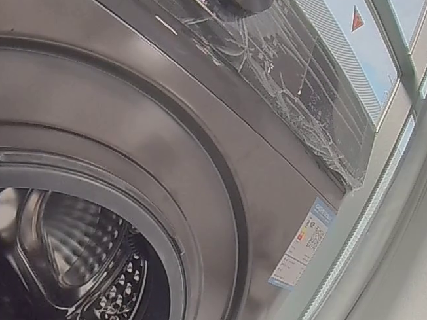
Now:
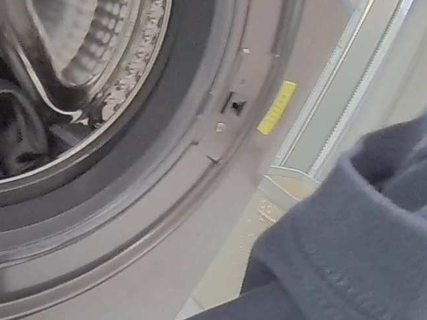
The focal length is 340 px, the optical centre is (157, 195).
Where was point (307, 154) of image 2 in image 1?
[292, 311]
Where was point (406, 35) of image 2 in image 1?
[391, 198]
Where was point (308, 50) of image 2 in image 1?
out of view
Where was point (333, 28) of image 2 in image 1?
[271, 306]
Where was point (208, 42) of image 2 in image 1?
out of view
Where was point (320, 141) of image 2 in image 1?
[305, 300]
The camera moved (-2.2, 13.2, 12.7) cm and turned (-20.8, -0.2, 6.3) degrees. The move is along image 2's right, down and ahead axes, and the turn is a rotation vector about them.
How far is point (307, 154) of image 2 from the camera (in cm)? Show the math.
Same point in image 1: (292, 311)
Lens distortion: too large to triangulate
Depth by eye ≈ 190.9 cm
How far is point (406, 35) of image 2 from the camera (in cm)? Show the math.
Same point in image 1: (391, 198)
Lens distortion: too large to triangulate
Depth by eye ≈ 157.9 cm
